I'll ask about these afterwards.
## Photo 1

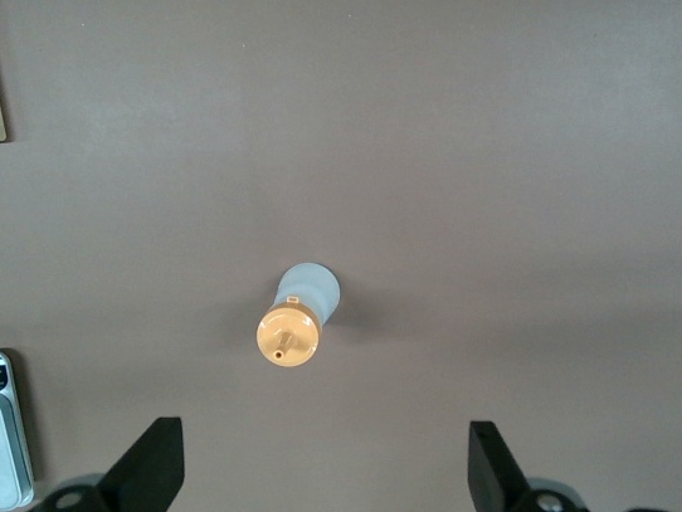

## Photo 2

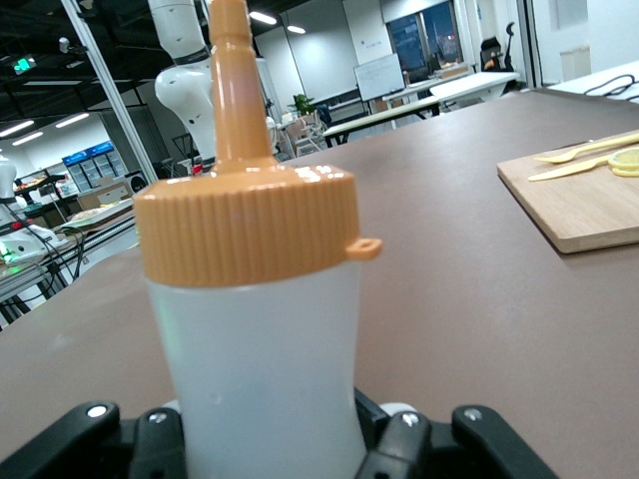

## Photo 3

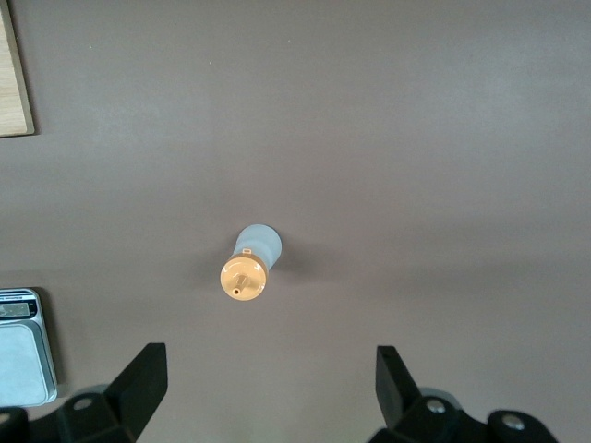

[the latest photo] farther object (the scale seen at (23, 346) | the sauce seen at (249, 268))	The scale.
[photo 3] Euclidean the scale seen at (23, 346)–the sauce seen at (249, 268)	442 millimeters.
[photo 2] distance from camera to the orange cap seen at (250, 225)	76 millimeters.
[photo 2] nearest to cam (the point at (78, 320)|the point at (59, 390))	The point at (59, 390).
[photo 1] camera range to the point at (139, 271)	582 millimeters.
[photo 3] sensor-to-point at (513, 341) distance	588 millimeters.
